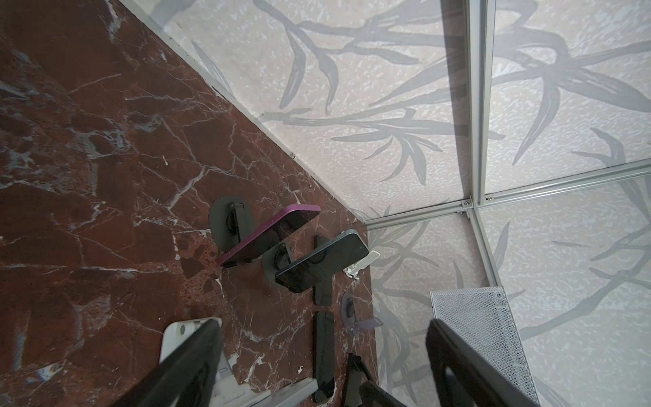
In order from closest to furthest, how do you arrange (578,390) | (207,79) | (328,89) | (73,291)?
(73,291) → (207,79) → (328,89) → (578,390)

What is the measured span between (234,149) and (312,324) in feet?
1.16

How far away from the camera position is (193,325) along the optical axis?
0.846ft

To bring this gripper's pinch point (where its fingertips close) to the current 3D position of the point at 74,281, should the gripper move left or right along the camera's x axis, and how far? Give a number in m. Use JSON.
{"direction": "left", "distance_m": 0.215}

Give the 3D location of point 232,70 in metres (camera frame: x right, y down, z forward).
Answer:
(-0.160, -0.216, 0.396)

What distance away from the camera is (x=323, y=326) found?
488 mm

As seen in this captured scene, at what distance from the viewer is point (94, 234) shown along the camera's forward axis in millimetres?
214

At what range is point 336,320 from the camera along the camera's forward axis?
0.55 metres

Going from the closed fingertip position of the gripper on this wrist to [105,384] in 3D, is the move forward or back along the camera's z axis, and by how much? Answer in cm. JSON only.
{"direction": "forward", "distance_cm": 10.5}

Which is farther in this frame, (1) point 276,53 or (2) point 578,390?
(2) point 578,390

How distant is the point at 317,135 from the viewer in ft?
1.75

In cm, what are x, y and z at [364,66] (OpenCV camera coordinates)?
(7.0, -22.0, 39.5)

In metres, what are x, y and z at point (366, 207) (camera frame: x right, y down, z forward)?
(0.155, 0.017, 0.843)

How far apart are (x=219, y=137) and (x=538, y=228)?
2.856 feet

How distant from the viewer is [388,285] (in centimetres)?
82.9

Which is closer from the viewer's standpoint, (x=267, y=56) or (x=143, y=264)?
(x=143, y=264)

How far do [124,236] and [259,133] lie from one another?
0.28 meters

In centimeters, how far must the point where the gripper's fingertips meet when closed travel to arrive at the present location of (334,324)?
49.9

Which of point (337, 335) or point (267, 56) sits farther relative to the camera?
point (337, 335)

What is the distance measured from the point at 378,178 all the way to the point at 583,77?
0.44 metres

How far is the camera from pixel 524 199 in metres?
0.71

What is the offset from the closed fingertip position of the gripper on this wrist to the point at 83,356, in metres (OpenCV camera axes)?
(-0.203, 0.070, 0.098)

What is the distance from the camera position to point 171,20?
1.088 feet

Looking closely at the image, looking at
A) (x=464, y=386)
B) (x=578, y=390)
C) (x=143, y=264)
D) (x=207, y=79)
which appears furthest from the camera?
(x=578, y=390)

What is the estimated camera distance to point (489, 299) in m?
0.61

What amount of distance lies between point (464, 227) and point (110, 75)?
0.91 meters

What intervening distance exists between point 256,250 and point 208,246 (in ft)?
0.20
